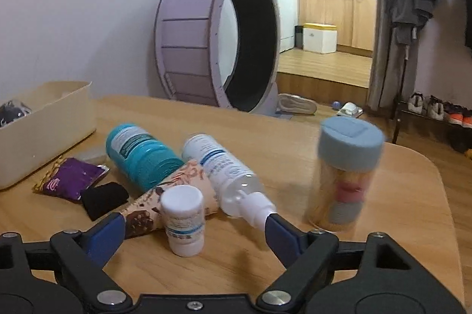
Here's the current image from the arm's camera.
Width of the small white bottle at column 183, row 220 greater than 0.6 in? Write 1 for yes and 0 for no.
1
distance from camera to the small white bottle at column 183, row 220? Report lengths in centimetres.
17.2 cm, roughly.
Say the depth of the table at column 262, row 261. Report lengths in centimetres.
18.1 cm.
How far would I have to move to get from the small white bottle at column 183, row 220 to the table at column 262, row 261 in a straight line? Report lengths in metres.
Straight line: 0.065 m.
